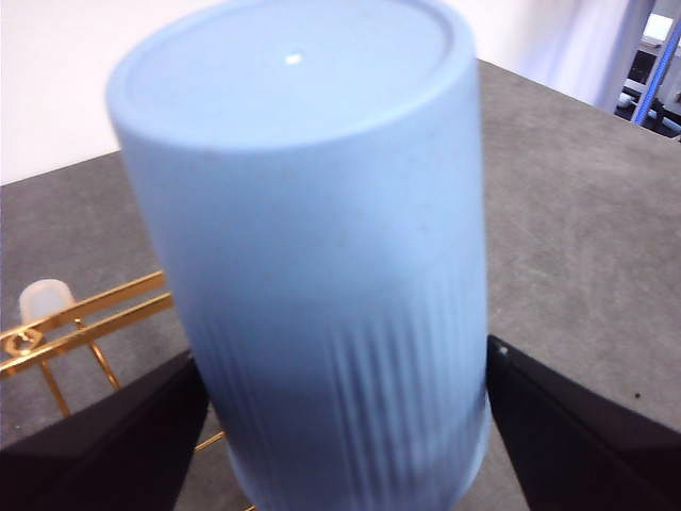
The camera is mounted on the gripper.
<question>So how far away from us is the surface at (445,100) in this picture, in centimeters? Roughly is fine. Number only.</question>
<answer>7</answer>
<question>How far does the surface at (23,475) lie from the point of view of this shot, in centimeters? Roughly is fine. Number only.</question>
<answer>6</answer>
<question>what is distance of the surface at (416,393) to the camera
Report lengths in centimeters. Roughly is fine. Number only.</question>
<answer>9</answer>
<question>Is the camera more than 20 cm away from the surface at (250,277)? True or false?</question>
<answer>false</answer>
